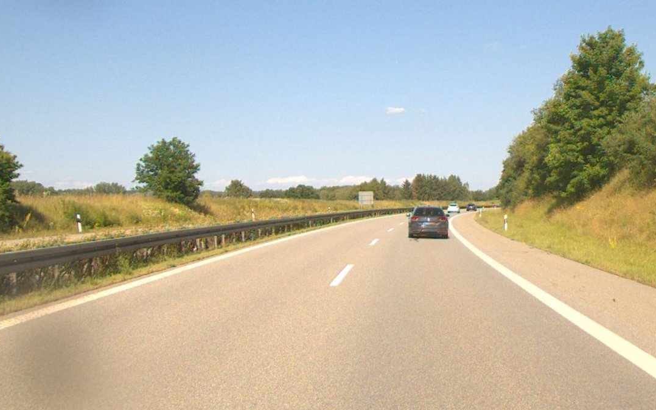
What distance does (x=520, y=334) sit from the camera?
11.5m

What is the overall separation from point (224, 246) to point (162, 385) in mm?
23367

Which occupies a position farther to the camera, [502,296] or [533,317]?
[502,296]

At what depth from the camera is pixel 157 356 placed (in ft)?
32.7

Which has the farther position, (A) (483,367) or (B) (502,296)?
(B) (502,296)

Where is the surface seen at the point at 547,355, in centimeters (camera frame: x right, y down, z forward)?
(222, 146, 984)

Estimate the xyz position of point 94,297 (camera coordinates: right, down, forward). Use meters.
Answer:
(-3.70, 1.39, 16.01)

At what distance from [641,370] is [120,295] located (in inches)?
382

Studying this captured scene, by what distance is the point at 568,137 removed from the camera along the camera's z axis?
6188 centimetres

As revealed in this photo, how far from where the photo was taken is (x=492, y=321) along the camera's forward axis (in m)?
12.7

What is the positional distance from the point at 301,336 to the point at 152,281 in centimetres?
809

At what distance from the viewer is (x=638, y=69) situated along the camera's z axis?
204 feet

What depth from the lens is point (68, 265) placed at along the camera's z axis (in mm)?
19027

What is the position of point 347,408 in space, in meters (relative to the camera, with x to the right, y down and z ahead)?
(0.15, 1.46, 7.41)

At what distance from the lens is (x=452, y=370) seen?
8976 millimetres

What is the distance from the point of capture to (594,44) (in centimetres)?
6266

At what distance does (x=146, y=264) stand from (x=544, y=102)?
5802 centimetres

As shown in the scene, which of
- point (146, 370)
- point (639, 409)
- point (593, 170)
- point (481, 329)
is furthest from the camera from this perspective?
point (593, 170)

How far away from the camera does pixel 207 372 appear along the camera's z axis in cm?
895

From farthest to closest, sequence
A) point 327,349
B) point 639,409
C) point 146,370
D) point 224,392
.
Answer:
point 327,349 > point 146,370 > point 224,392 > point 639,409

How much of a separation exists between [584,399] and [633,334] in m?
3.92

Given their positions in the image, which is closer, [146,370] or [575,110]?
[146,370]

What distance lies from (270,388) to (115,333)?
400cm
